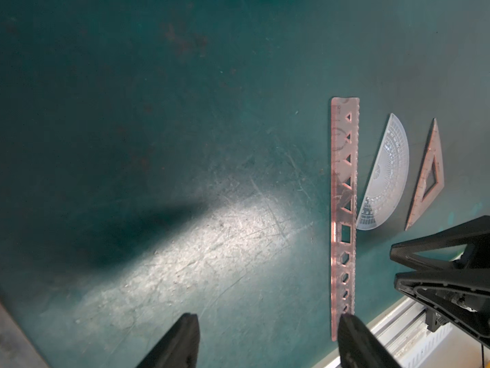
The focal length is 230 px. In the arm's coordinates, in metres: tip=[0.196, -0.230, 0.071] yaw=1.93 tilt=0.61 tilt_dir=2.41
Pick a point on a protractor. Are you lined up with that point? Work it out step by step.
Protractor: pixel (386, 177)
Where the gripper would land if lowered straight down: (218, 265)
Offset right in the image ≈ 0.170 m
Offset up in the image ≈ 0.043 m
Image right, in the arm's axes = (cos(yaw), sin(yaw)) = (cos(1.93), sin(1.93)) = (-0.352, 0.936)
Image up, in the arm's axes = (-sin(yaw), cos(yaw)) = (-0.936, -0.352)
Move = offset right × image right + offset up × image up = 0.170 × (-0.352, 0.936) + 0.043 × (-0.936, -0.352) = (-0.100, 0.144) m
Target = tip + move = (0.196, -0.230) + (-0.100, 0.144) = (0.096, -0.086) m
Distance to move = √((-0.100)² + 0.144²) = 0.175 m
Lined up (within 0.02 m)? 0.175 ≥ 0.02, so no
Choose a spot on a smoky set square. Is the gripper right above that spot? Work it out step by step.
Smoky set square: pixel (428, 173)
Where the gripper would land if lowered straight down: (218, 265)
Offset right in the image ≈ 0.252 m
Offset up in the image ≈ 0.042 m
Image right, in the arm's axes = (cos(yaw), sin(yaw)) = (cos(1.93), sin(1.93)) = (-0.352, 0.936)
Image up, in the arm's axes = (-sin(yaw), cos(yaw)) = (-0.936, -0.352)
Move = offset right × image right + offset up × image up = 0.252 × (-0.352, 0.936) + 0.042 × (-0.936, -0.352) = (-0.128, 0.221) m
Target = tip + move = (0.196, -0.230) + (-0.128, 0.221) = (0.068, -0.009) m
Distance to move = √((-0.128)² + 0.221²) = 0.255 m
Lined up (within 0.02 m)? 0.255 ≥ 0.02, so no
